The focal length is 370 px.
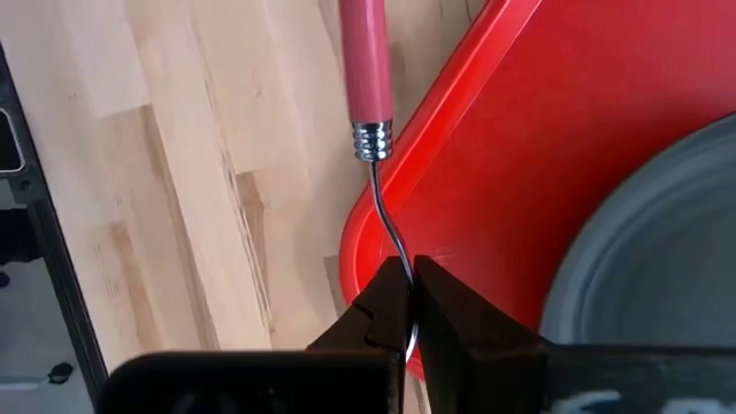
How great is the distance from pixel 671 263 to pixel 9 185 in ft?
1.348

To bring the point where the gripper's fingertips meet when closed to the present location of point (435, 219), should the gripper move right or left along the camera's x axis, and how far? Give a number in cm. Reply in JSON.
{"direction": "right", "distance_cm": 2.5}

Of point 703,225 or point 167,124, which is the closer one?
point 703,225

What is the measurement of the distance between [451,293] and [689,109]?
0.201m

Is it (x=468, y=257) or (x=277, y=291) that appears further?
(x=277, y=291)

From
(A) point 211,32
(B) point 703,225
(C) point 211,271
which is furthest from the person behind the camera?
(C) point 211,271

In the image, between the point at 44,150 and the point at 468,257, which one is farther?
the point at 44,150

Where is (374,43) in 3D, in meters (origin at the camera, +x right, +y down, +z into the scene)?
(0.000, -0.030, 0.068)

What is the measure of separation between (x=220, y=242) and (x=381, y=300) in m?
0.201

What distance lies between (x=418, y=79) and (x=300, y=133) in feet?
0.254

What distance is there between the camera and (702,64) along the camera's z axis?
0.191 metres

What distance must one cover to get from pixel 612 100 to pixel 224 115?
8.87 inches

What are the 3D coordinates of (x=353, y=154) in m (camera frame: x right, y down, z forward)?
(-0.013, -0.032, 0.227)

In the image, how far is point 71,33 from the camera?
0.792 ft

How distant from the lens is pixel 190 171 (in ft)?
0.796

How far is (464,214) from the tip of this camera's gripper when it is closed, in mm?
119

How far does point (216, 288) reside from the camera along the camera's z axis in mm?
252

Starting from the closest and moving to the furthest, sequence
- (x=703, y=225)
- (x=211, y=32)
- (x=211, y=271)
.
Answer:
(x=703, y=225) → (x=211, y=32) → (x=211, y=271)

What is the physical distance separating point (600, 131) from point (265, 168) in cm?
19.6

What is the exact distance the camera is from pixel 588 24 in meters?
0.196

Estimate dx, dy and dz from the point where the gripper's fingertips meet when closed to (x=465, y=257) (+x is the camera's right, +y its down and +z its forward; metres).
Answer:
(0.043, 0.011, 0.114)

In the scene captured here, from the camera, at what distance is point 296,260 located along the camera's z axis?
24.1 cm

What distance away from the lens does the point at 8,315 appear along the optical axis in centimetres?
131.7

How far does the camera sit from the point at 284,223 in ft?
0.784

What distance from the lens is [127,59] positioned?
0.238 m

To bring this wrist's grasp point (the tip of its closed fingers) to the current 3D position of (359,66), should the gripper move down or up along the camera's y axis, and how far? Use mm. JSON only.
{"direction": "up", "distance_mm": 45}

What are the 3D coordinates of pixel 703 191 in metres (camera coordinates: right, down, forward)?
(0.162, -0.008, 0.182)
